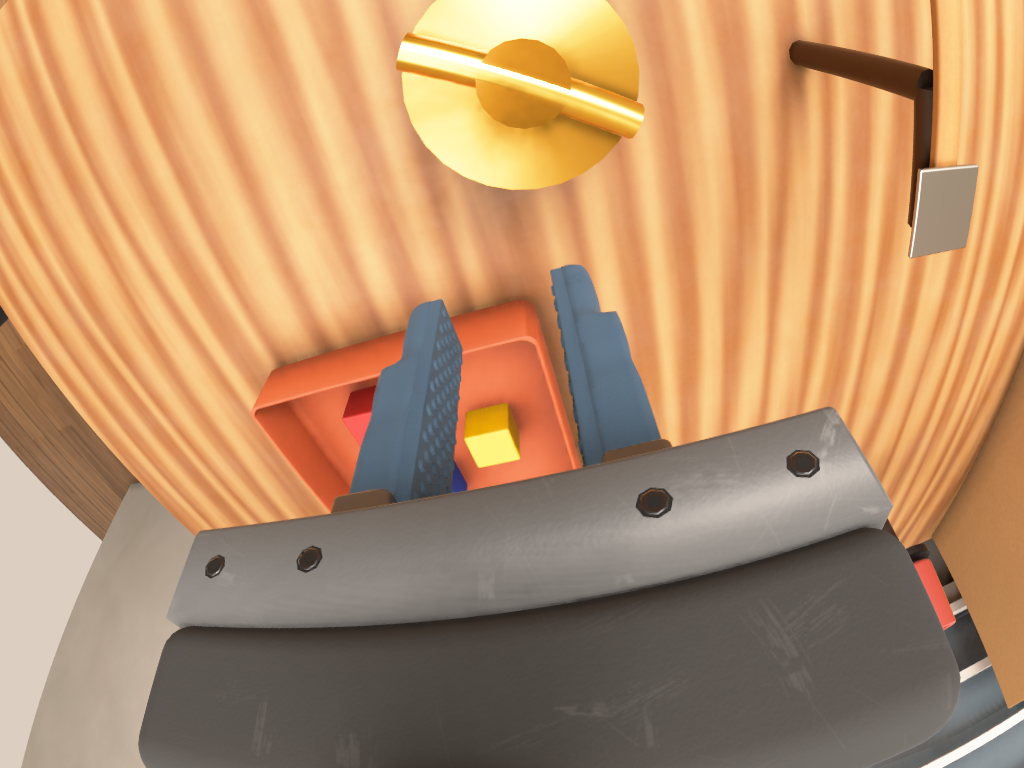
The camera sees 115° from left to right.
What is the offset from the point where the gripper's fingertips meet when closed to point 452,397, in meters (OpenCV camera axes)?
(-0.013, 0.026, -0.018)

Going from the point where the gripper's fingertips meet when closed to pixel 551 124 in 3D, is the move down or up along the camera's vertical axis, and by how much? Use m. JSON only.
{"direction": "up", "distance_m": 0.083}

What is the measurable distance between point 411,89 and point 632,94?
0.293ft

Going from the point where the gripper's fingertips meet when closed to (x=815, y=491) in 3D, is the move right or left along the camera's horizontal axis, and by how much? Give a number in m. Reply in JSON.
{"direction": "right", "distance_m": 0.040}

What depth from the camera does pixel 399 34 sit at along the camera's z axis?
0.235 m

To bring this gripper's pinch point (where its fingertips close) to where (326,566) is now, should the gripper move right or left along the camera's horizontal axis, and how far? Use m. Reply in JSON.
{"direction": "left", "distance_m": 0.025}

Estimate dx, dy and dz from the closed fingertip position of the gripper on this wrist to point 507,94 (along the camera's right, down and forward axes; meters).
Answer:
(0.001, -0.086, 0.017)

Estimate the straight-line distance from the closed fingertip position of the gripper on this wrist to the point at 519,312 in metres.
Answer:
0.182

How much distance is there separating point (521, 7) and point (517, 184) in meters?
0.076

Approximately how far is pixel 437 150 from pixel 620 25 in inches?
3.60

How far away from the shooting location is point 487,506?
0.069m

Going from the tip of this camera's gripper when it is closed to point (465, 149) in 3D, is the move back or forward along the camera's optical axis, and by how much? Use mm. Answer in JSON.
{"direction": "forward", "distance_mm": 42}

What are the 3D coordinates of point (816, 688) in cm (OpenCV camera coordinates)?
(3.0, 3.0, 3.8)

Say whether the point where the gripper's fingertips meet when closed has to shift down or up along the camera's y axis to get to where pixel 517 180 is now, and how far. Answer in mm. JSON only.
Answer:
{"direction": "up", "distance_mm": 64}

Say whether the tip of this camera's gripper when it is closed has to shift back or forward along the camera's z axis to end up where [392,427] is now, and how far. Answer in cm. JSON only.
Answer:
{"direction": "back", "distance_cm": 4.5}

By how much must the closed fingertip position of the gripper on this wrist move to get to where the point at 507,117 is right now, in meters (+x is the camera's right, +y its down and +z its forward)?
(0.001, -0.079, 0.023)

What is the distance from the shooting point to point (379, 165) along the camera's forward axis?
28.6cm

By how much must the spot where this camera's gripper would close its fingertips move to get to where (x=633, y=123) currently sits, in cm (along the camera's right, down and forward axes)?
(4.9, -7.9, 2.4)

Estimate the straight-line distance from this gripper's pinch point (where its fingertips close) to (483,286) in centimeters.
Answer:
19.6

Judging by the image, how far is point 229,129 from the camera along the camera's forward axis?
26.0 centimetres
